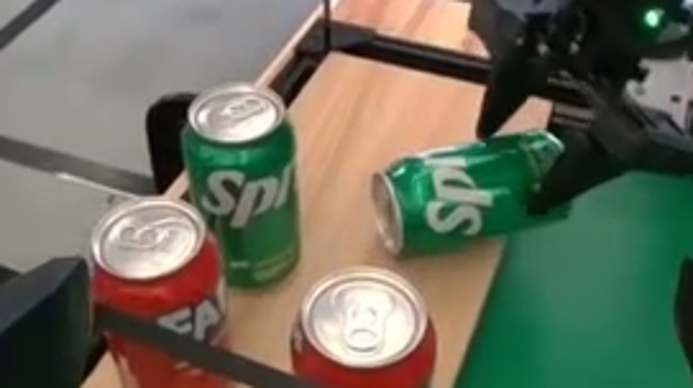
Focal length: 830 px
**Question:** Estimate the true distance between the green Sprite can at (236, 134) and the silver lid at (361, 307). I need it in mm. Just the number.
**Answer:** 138

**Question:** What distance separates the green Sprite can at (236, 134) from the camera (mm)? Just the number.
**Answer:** 461

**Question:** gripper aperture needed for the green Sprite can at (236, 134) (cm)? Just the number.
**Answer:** 6.1

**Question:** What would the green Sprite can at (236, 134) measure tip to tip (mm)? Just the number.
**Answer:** 129

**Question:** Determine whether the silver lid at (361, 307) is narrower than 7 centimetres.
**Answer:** yes

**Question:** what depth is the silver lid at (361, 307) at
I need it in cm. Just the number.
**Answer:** 36.8

